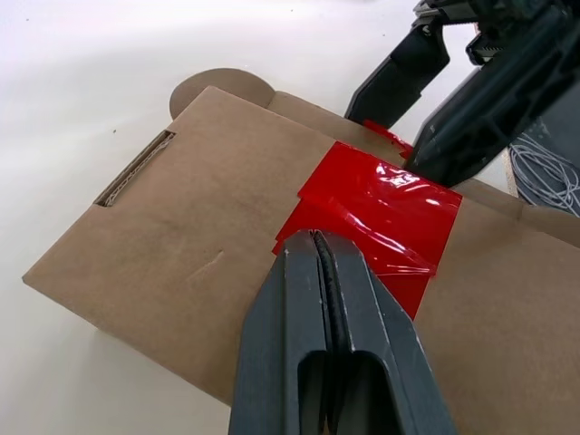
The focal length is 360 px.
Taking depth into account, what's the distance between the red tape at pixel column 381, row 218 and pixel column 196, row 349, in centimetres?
The straight-line distance between the red tape at pixel column 381, row 218 and pixel column 196, row 349 is 6.3 centimetres.
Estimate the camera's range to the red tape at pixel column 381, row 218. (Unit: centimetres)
The red tape at pixel column 381, row 218 has a depth from the camera of 10.8 centimetres.
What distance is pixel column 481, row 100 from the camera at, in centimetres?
From where the picture was taken, pixel column 481, row 100 is about 11.9 centimetres away.
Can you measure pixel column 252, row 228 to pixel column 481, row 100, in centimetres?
The 3D distance between pixel column 252, row 228 and pixel column 481, row 100 comes to 8.8 centimetres.
